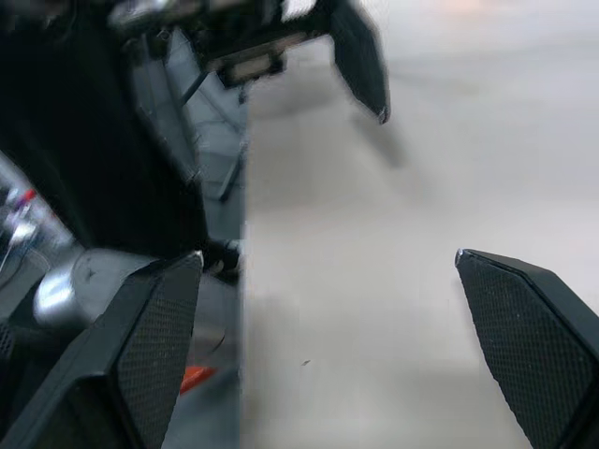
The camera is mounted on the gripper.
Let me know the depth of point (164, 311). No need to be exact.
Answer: 7 cm
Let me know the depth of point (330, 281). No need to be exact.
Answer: 12 cm
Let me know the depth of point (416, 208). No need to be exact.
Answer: 14 cm
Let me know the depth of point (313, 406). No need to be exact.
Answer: 10 cm
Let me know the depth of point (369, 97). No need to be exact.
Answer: 15 cm
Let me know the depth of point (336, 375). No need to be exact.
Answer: 10 cm
